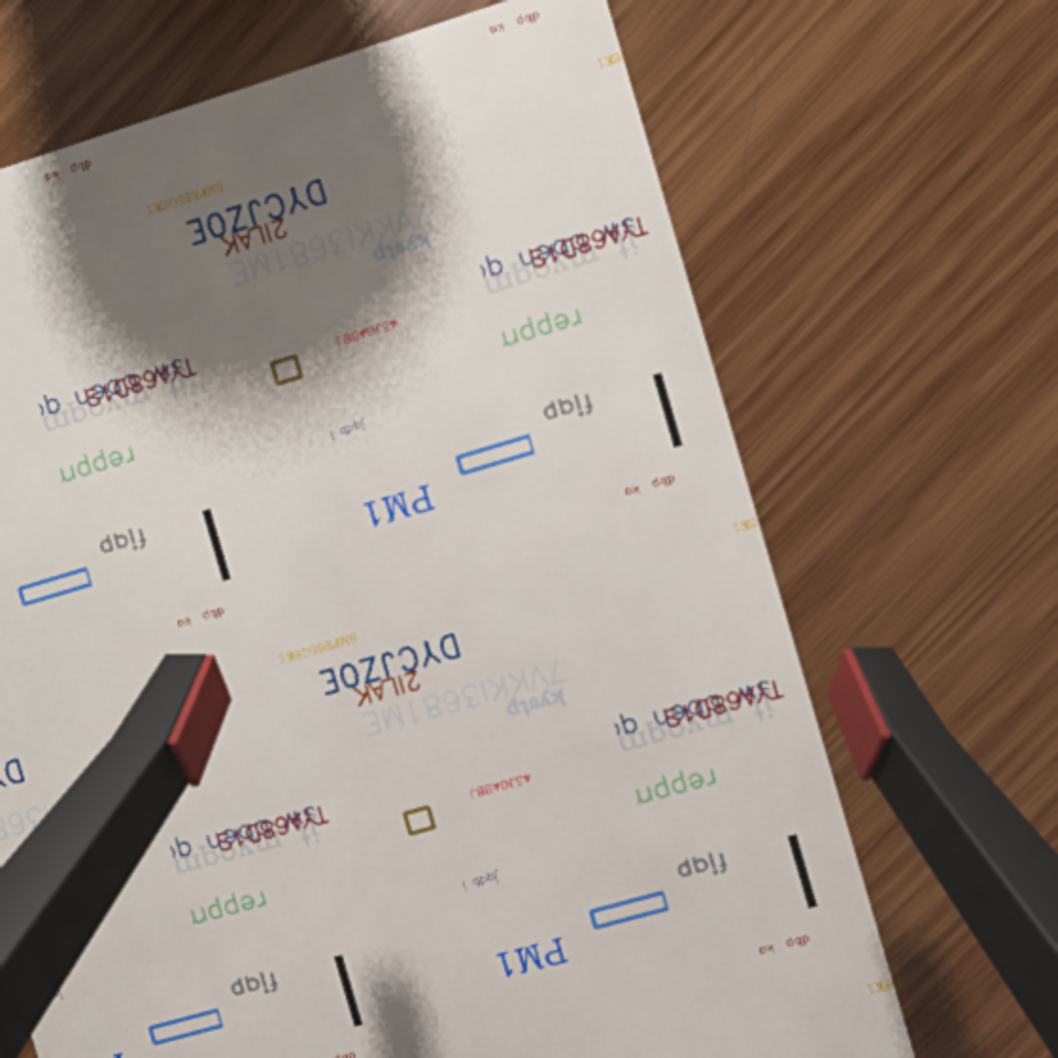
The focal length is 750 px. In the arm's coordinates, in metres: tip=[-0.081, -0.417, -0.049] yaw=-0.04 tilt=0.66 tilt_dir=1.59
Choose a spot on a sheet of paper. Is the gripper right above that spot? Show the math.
Sheet of paper: at (412, 580)
Where the gripper would land if it went straight down: (538, 631)
Error right in the image ≈ -0.031 m
Error up in the image ≈ 0.013 m
Image right, in the arm's axes = (cos(yaw), sin(yaw)) = (cos(-0.04), sin(-0.04)) = (0.999, -0.040)
Image up, in the arm's axes = (-sin(yaw), cos(yaw)) = (0.040, 0.999)
Move = error right × image right + error up × image up = -0.031 × (0.999, -0.040) + 0.013 × (0.040, 0.999) = (-0.030, 0.014) m
Goal = tip + move = (-0.081, -0.417) + (-0.030, 0.014) = (-0.111, -0.403) m
Length of the move = √((-0.030)² + 0.014²) = 0.033 m
Lined up (within 0.02 m)? 0.033 ≥ 0.02, so no
